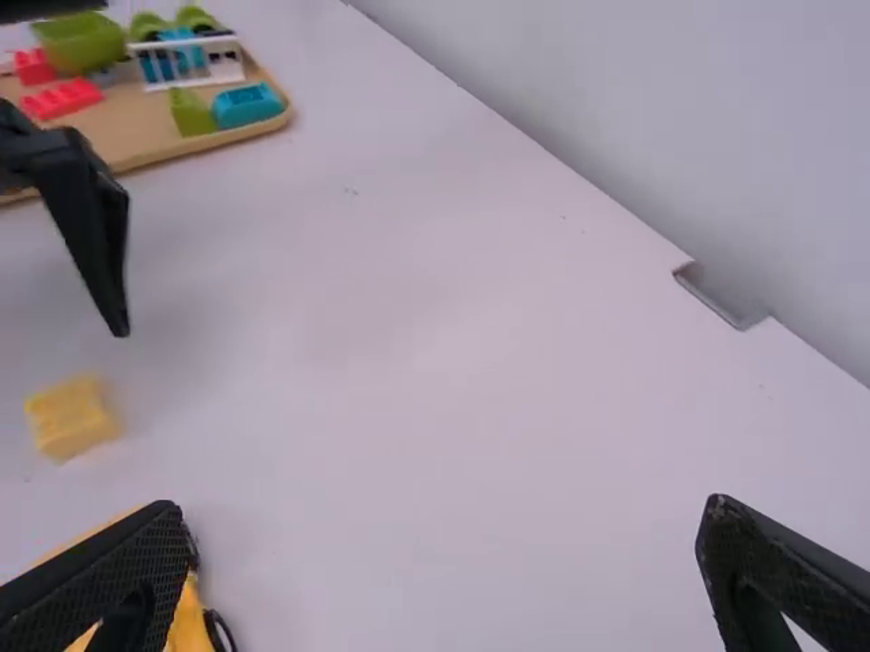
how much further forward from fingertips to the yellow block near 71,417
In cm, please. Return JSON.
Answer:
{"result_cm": 15.6}
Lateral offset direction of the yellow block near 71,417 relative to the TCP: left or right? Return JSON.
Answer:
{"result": "left"}
